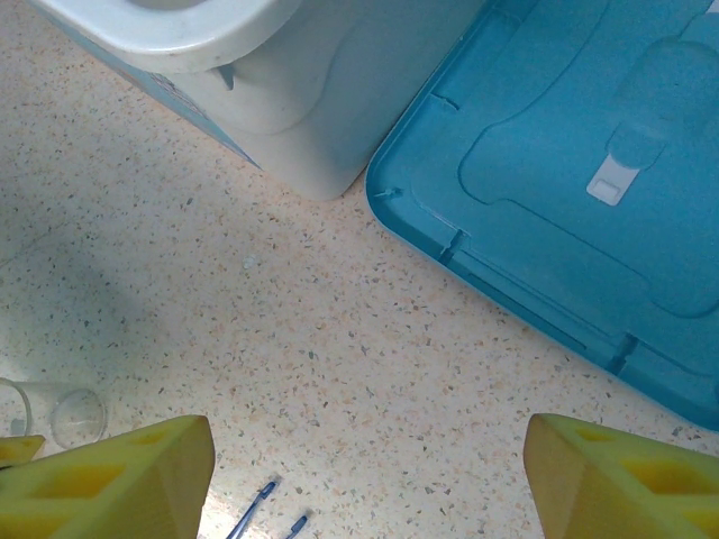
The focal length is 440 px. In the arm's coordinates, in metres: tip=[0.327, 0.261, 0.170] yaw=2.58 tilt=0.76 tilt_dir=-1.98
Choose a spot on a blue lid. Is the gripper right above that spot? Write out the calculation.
Blue lid: pixel (551, 167)
Spot straight below the gripper: (407, 416)
Error right in the image: about 0.090 m
Error up in the image: about 0.139 m
Image right, in the arm's axes = (cos(yaw), sin(yaw)) = (cos(2.58), sin(2.58)) = (-0.846, 0.533)
Image up, in the arm's axes = (-sin(yaw), cos(yaw)) = (-0.533, -0.846)
Move = error right * image right + error up * image up = 0.090 * (-0.846, 0.533) + 0.139 * (-0.533, -0.846) = (-0.150, -0.070) m
New position = tip + move = (0.327, 0.261) + (-0.150, -0.070) = (0.177, 0.191) m
Length of the move = sqrt((-0.150)^2 + (-0.070)^2) = 0.166 m
Lined up (within 0.02 m)? 0.166 >= 0.02, so no
